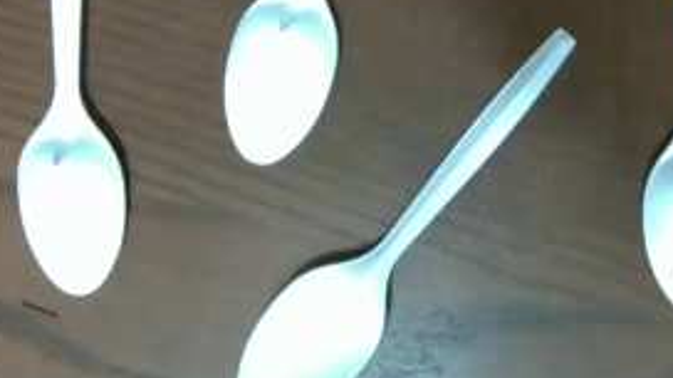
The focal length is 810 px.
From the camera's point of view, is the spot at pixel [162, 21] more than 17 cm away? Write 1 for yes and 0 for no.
1
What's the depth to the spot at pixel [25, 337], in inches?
Approx. 12.3 in
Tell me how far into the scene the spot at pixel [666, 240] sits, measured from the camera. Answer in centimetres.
Approx. 26.4 cm
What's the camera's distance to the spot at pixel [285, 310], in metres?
Approx. 0.293 m
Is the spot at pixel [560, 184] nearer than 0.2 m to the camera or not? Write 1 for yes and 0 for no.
0
